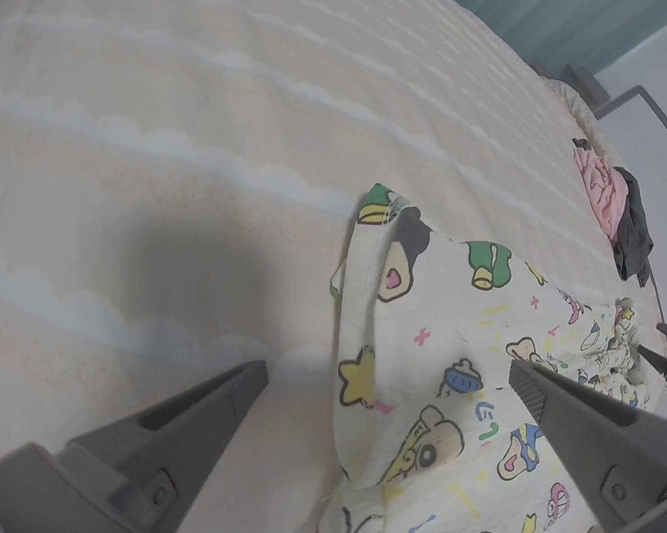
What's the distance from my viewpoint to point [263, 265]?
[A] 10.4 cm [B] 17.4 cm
A
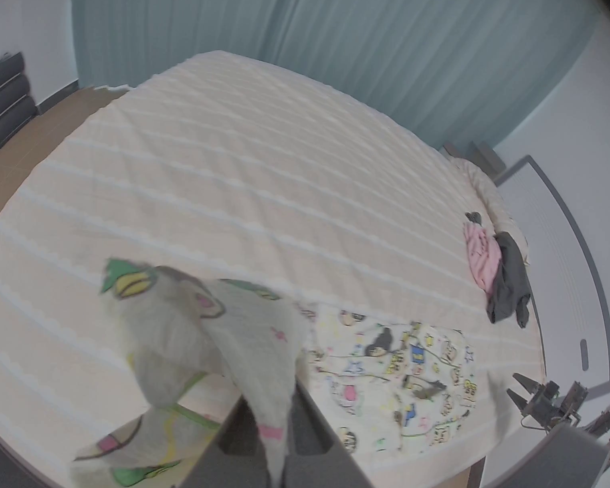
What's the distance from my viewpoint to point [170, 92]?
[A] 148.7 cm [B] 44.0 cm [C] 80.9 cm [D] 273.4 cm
B
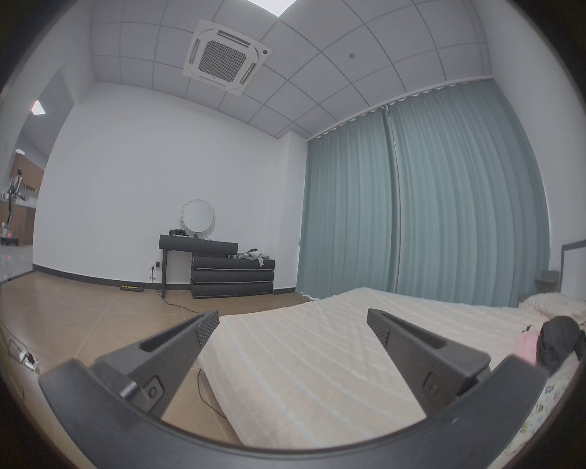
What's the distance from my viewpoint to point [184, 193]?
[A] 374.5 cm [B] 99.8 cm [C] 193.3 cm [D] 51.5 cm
C
